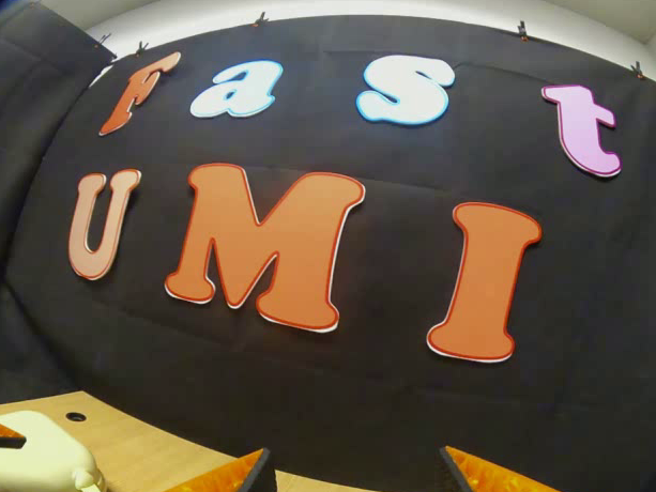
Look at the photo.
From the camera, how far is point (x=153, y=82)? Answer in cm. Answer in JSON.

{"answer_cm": 88.2}

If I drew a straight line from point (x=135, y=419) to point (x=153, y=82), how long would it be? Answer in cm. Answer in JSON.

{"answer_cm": 109.2}

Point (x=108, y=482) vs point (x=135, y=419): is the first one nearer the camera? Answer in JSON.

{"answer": true}

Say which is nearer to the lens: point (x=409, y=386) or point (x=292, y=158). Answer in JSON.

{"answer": "point (x=409, y=386)"}

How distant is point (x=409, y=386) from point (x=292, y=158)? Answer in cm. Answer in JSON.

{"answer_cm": 51.8}

